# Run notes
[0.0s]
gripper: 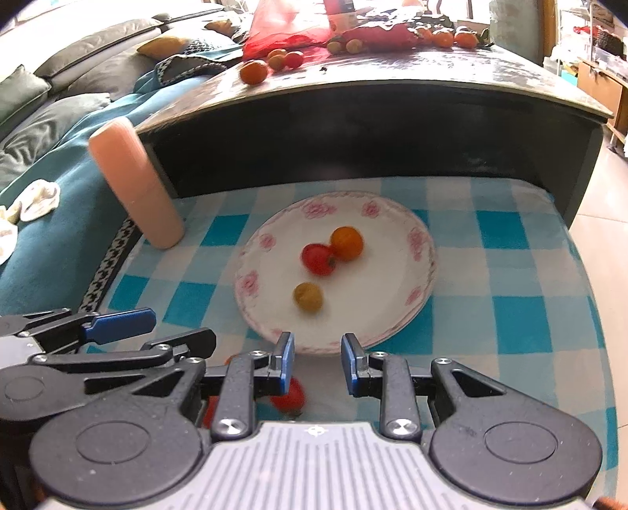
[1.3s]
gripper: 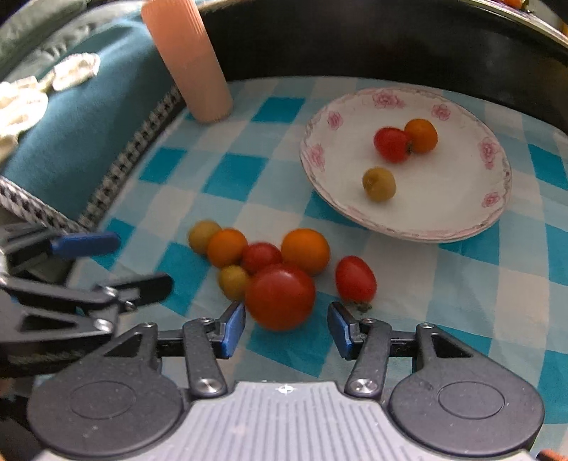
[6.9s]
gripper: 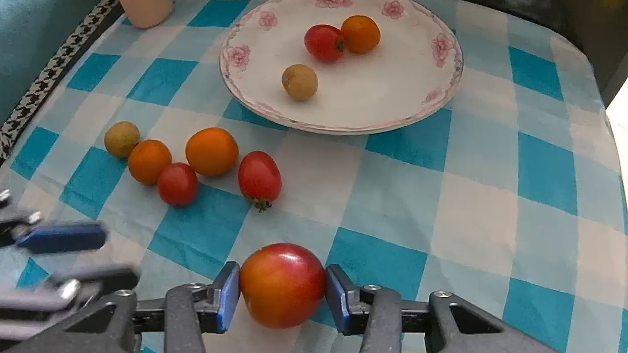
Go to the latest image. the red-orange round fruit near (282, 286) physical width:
3.6 centimetres.
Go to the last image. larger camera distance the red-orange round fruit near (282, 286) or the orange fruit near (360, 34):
The orange fruit.
